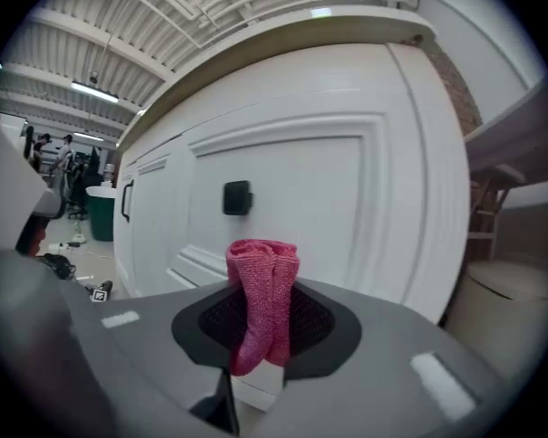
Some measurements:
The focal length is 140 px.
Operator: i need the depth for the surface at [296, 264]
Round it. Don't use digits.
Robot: Nine centimetres.
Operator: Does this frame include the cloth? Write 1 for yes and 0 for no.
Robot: 1
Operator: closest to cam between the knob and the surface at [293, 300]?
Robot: The surface at [293, 300].
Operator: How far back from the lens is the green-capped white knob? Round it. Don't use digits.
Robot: No green-capped white knob in this image.
